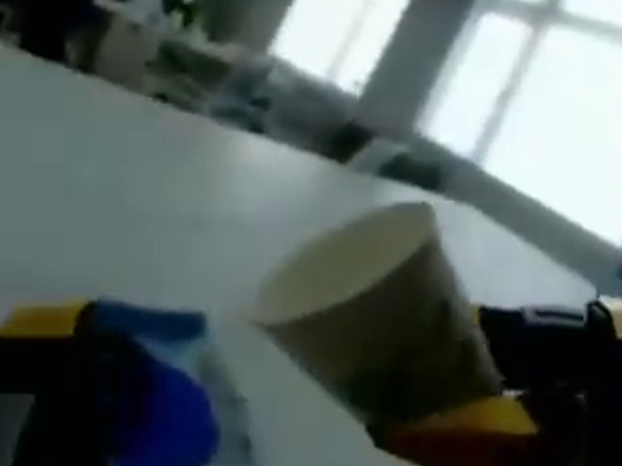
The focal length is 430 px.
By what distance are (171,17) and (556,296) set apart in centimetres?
316.1

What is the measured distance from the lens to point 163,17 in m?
2.912

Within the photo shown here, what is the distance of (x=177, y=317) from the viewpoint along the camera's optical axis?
1.176 ft

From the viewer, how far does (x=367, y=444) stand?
1.169ft

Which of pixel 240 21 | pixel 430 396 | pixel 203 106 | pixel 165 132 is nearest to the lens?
pixel 430 396

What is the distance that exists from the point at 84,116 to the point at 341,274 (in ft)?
2.422

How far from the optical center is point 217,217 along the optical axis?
641mm

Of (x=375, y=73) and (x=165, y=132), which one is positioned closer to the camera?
(x=165, y=132)

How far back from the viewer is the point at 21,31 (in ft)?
6.429

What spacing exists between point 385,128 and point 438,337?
3.207 m

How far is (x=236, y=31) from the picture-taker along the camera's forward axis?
16.402ft

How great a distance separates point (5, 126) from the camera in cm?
49.1

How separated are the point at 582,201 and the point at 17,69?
2.539 m

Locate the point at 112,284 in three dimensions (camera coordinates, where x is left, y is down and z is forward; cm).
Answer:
(18.8, 5.8, 38.3)

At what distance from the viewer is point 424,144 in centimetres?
291.2

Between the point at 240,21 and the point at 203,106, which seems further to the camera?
the point at 240,21

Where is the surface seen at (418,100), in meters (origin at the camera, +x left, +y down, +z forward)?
(-0.790, -0.957, 2.977)

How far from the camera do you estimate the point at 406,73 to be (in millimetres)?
3075

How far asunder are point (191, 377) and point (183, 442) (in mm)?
69

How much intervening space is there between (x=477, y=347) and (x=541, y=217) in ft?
8.136

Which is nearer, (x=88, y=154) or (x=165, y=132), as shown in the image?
(x=88, y=154)

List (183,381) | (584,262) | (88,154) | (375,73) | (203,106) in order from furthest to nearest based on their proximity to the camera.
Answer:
(375,73), (203,106), (584,262), (88,154), (183,381)

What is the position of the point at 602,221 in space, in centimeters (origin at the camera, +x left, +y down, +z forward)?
(-158.2, 3.1, 198.2)
